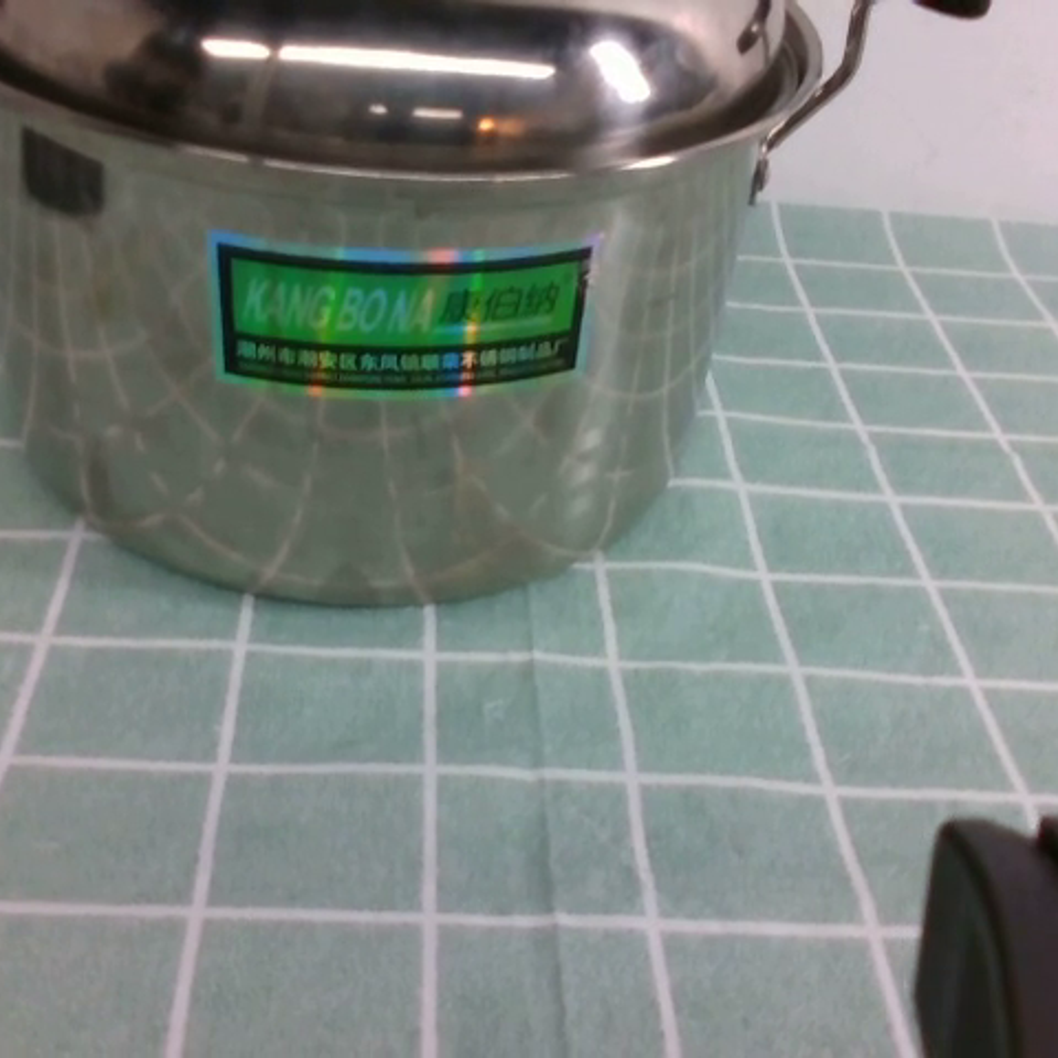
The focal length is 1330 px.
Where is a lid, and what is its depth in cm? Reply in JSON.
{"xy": [433, 87], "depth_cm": 27.5}
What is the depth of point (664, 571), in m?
0.39
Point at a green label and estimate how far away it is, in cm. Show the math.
Position in the image: (344, 320)
Edges: (217, 313), (585, 322)
Size in pixels = sqrt((585 - 217)^2 + (322 - 313)^2) = 368 px
Real size ≈ 8.5 cm
Distance = focal length * real size / size in pixels = 1330 * 8.5 / 368 = 30.7 cm
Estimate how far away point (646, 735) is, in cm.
33.9
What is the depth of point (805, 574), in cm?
39.7
